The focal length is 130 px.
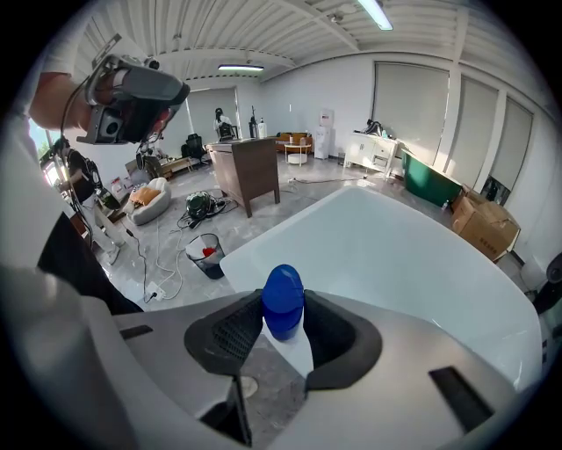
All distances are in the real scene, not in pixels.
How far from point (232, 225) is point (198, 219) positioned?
468mm

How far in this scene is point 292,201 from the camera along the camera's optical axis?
5.687 feet

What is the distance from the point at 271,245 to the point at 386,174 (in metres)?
3.181

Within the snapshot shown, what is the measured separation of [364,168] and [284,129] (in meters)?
3.169

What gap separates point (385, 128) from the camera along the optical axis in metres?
2.182

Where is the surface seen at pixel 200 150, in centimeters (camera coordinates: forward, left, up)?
(371.3, 277.2, 252.2)

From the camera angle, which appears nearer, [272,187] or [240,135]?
[272,187]

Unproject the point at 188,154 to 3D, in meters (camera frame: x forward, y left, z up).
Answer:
(3.610, 3.189, 2.406)

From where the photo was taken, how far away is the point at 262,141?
3.753 ft

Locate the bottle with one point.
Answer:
[283, 302]

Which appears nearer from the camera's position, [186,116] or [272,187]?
[272,187]

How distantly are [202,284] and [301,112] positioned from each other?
16.032 feet

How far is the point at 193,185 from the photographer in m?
2.474

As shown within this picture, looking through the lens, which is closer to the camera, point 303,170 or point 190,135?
point 303,170

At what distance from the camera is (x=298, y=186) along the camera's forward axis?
2.097 metres

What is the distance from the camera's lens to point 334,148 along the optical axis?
3.394 m

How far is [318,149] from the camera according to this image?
347.0 centimetres

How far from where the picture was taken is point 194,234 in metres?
1.301
